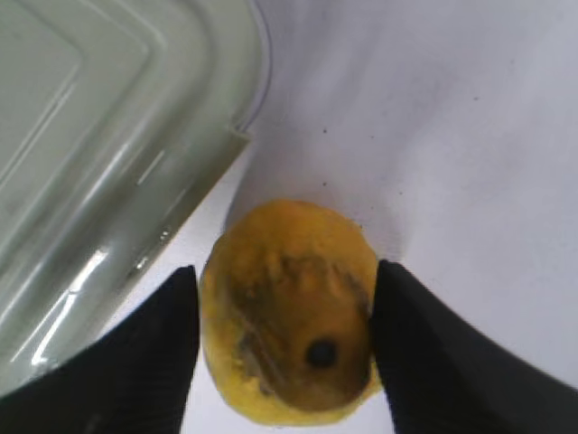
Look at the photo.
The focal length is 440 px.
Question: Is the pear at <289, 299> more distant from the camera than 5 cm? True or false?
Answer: true

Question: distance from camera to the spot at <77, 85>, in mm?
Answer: about 162 mm

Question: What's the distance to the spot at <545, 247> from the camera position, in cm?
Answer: about 18 cm

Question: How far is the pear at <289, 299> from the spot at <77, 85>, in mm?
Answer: about 115 mm

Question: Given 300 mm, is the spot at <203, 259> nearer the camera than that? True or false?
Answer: true

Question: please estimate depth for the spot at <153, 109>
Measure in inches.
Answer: about 6 in

